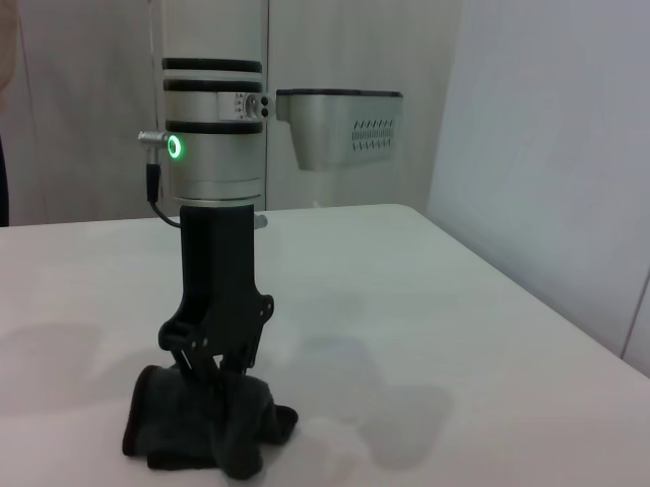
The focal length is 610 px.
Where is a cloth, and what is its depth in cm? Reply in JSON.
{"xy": [181, 428], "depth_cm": 39.1}
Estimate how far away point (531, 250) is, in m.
0.716
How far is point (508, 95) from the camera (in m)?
0.729
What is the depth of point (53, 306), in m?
0.553
